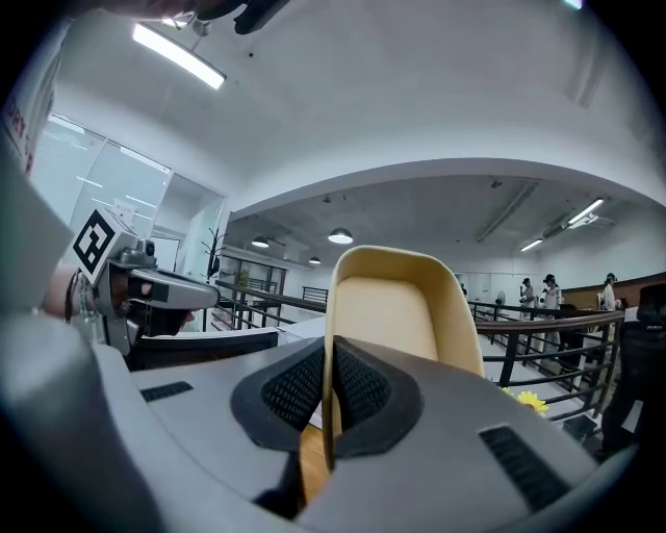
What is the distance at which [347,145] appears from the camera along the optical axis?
1334 mm

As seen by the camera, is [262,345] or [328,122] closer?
[262,345]

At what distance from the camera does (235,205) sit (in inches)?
84.45

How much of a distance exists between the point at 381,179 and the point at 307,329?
1.319 meters

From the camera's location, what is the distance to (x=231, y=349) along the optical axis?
0.273m

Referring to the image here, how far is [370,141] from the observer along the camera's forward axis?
1209mm

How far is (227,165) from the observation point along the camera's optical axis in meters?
1.951

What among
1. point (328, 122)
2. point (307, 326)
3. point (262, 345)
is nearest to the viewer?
point (262, 345)

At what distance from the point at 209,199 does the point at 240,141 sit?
3.599ft

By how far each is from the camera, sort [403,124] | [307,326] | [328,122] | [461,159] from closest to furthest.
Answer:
1. [307,326]
2. [461,159]
3. [403,124]
4. [328,122]

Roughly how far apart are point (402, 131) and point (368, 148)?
338 millimetres

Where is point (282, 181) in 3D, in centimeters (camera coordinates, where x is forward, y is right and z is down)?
(169.9, -61.7, -96.6)

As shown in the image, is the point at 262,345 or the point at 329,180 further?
the point at 329,180

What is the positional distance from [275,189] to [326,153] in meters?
0.733

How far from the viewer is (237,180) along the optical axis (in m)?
2.137

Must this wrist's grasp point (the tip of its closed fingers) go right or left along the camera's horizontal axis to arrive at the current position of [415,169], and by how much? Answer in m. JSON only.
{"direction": "right", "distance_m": 0.639}

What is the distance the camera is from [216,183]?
1.873 m

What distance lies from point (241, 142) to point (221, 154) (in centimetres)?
44.4

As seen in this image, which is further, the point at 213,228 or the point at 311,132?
the point at 213,228

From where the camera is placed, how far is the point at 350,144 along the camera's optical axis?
1317 mm

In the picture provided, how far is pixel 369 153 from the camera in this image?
1184 mm

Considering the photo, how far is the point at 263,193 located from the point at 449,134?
6.773 feet

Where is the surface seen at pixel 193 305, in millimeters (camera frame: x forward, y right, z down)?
(138, -158, 47)

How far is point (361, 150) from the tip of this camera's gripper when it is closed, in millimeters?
1574

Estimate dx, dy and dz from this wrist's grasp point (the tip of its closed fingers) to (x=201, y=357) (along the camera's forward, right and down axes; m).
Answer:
(0.117, -0.252, 0.131)

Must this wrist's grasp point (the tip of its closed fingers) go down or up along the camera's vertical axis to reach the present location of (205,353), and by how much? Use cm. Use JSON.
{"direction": "down", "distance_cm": 12.3}

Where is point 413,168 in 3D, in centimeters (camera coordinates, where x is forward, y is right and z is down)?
(103.6, 61.1, -73.5)
